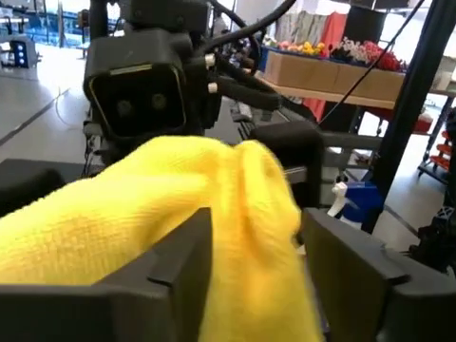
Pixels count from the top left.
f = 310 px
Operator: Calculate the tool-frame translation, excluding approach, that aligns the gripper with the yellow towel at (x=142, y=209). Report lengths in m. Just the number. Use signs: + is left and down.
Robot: +0.040, -0.008
